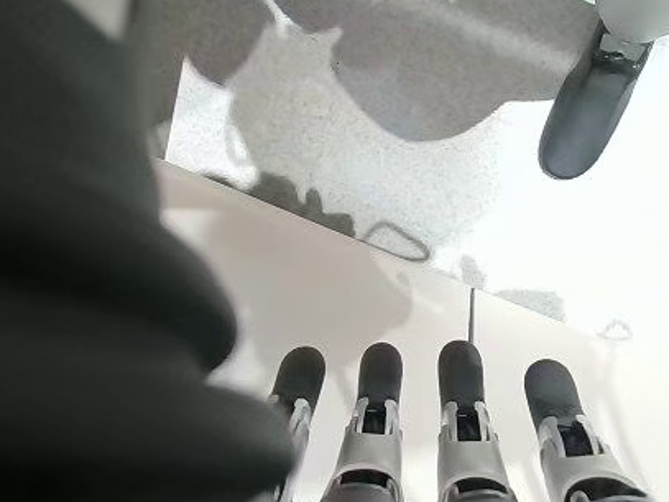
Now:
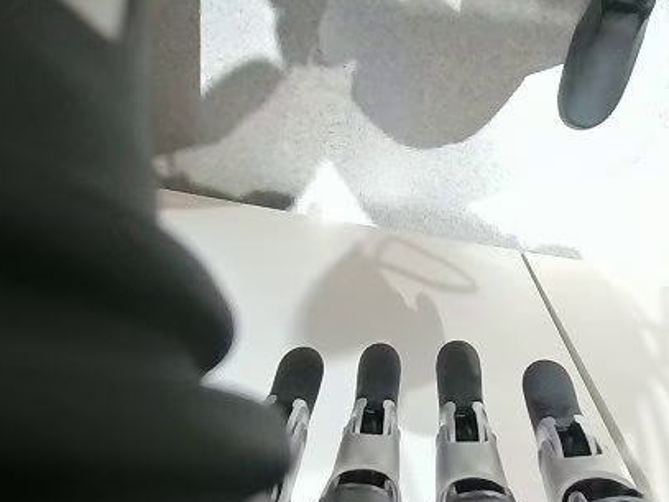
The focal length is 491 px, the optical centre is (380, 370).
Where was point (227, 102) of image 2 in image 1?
[211, 69]
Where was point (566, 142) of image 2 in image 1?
[544, 188]
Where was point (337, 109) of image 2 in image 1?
[322, 103]
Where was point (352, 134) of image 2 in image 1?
[333, 131]
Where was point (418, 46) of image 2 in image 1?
[414, 60]
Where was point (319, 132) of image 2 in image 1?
[300, 122]
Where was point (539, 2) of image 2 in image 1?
[541, 46]
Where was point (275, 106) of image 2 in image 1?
[260, 84]
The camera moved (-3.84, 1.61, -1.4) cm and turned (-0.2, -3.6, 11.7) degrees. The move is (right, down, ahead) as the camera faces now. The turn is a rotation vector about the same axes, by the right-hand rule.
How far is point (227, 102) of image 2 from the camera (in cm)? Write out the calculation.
In image 1: (211, 69)
Lens distortion: small
Corrected for the turn = (211, 69) rotated by (0.2, 3.6, -11.7) degrees = (188, 110)
Disparity in x = 188 - 227 = -39 px
Pixels from centre = 188 - 380 = -192 px
Depth = (focal length · move right - pixels from centre · move ahead) / disparity = (491 · (-3.84) - (-192) · (-1.4)) / (-39) = (-1885.44 - 268.8) / (-39) = -2154.24 / (-39) = 55.2 cm
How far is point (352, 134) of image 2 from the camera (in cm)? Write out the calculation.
In image 1: (333, 131)
Lens distortion: small
Corrected for the turn = (333, 131) rotated by (0.2, 3.6, -11.7) degrees = (316, 142)
Disparity in x = 316 - 352 = -36 px
Pixels from centre = 316 - 380 = -64 px
Depth = (focal length · move right - pixels from centre · move ahead) / disparity = (491 · (-3.84) - (-64) · (-1.4)) / (-36) = (-1885.44 - 89.6) / (-36) = -1975.04 / (-36) = 54.9 cm
